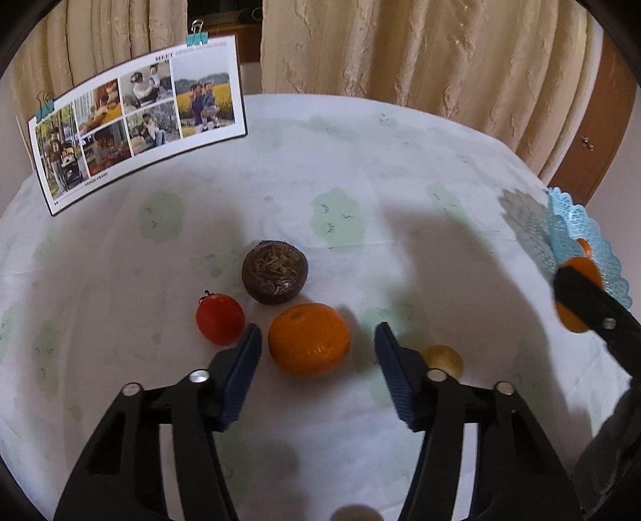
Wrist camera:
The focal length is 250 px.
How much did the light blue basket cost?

I can't tell its price from the photo.

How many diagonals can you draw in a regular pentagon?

A regular pentagon has five diagonals.

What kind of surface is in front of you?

It is a table covered with a white cloth that has pale green markings.

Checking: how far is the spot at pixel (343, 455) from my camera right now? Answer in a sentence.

The depth of the spot at pixel (343, 455) is 0.097 metres.

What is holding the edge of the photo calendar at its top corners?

Two teal binder clips.

